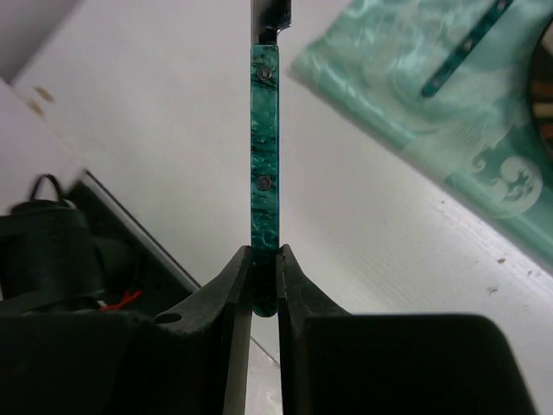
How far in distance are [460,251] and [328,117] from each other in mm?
175

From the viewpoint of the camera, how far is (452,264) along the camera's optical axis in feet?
0.996

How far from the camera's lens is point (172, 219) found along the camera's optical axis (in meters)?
0.353

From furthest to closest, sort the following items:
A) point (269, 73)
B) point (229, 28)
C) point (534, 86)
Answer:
point (229, 28) → point (534, 86) → point (269, 73)

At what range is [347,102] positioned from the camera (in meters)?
0.331

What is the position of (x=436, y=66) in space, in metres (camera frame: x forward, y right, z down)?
(0.321, 0.151, -0.137)

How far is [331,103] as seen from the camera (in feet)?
1.107

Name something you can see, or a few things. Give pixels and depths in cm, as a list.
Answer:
- knife (263, 130): 14.2 cm

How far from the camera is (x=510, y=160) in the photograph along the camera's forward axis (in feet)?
0.987

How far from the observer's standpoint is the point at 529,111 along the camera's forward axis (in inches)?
11.72

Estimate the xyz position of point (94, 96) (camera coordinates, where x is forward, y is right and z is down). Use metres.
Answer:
(0.386, -0.210, -0.130)

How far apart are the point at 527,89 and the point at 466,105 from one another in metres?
0.049

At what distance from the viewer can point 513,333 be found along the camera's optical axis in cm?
28.9

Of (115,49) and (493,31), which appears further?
(115,49)

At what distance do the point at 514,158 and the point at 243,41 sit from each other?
0.288m

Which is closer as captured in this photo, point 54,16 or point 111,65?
point 111,65

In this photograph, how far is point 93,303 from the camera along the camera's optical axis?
0.252 metres

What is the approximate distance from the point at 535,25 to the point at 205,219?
1.172ft
